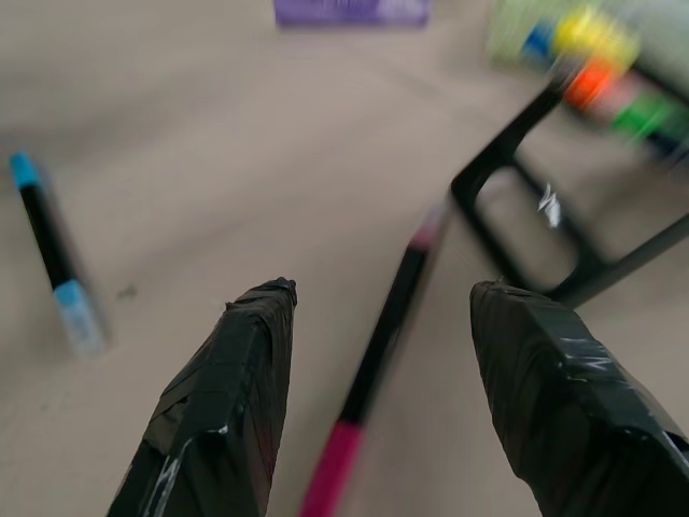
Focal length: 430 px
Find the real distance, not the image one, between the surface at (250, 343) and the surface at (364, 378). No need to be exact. around 10 cm
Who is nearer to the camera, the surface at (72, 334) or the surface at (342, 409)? the surface at (342, 409)
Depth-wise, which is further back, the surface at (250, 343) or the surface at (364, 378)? the surface at (364, 378)
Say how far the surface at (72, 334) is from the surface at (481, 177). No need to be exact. around 20 cm
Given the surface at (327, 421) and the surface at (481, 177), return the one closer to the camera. the surface at (327, 421)
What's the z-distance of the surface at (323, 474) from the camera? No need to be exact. around 14 cm
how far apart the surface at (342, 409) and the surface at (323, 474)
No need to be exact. around 2 cm
